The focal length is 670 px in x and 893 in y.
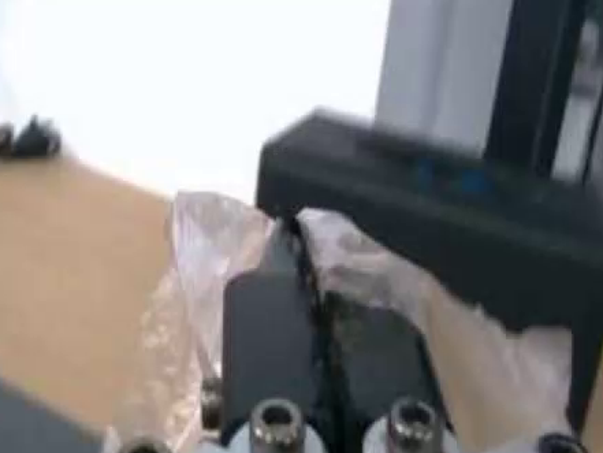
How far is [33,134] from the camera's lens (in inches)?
25.11

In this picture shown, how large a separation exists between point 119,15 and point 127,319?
0.27 metres

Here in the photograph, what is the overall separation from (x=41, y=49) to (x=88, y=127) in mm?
79

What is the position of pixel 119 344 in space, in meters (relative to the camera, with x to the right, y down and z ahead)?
(-0.114, 0.055, 0.407)

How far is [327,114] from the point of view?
48.5 centimetres

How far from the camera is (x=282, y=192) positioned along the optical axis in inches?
15.34

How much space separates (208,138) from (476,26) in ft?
1.00

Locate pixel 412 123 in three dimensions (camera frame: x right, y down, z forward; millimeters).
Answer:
(98, -69, 617)

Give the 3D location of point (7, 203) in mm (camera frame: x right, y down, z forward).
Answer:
(-247, -15, 542)

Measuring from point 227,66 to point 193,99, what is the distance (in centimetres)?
4.2

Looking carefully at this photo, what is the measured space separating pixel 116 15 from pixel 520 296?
1.372 ft

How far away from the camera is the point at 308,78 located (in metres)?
0.55

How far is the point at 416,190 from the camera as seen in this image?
376 mm

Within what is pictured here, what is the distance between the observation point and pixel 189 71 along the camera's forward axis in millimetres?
590

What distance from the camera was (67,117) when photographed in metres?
0.66

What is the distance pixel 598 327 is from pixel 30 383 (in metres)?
0.30

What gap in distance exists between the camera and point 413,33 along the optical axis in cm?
57.1

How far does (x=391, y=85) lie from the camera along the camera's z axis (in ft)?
1.82
